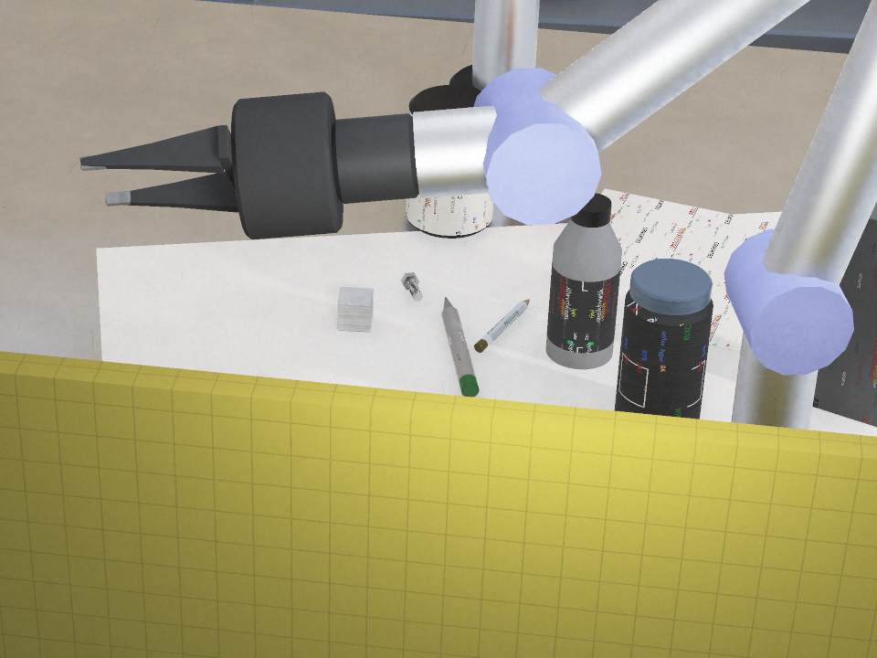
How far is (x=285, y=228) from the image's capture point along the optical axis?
1238mm

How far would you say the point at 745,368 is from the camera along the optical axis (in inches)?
54.34

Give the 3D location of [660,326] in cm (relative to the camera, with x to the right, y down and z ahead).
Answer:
(15.5, -0.2, 146.0)

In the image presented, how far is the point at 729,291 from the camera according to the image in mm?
1383

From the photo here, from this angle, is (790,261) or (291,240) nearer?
(790,261)

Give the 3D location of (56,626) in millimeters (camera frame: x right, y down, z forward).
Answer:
(-217, 169, 1194)

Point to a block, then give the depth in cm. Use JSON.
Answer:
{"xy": [354, 309], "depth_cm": 162.2}

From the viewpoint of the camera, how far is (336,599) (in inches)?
45.57

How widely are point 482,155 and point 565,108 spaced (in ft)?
0.181

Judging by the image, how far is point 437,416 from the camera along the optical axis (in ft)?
3.555

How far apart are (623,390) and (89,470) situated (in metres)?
0.496

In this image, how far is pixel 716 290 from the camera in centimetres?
170.4

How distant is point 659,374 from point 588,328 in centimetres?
11.3

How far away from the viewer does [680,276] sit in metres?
1.475

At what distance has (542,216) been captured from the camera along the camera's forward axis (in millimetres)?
1233

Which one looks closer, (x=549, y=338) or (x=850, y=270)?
(x=850, y=270)

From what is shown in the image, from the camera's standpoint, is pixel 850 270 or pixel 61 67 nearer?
pixel 850 270

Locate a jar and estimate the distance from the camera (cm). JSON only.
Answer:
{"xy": [665, 339], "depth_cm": 146.4}

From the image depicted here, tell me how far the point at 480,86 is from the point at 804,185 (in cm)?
65.0
